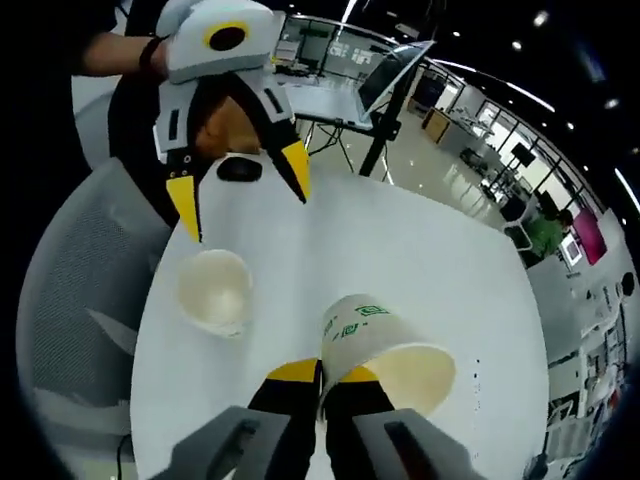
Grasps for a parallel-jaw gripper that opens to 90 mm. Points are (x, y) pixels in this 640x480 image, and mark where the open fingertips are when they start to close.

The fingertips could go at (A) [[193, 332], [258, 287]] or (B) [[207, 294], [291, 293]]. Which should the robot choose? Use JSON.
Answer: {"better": "A", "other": "finger_hits_object"}

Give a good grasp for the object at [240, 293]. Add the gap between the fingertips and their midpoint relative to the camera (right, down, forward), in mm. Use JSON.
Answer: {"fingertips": [[185, 319], [255, 282]], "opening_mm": 90, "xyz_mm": [-106, 46, 201]}

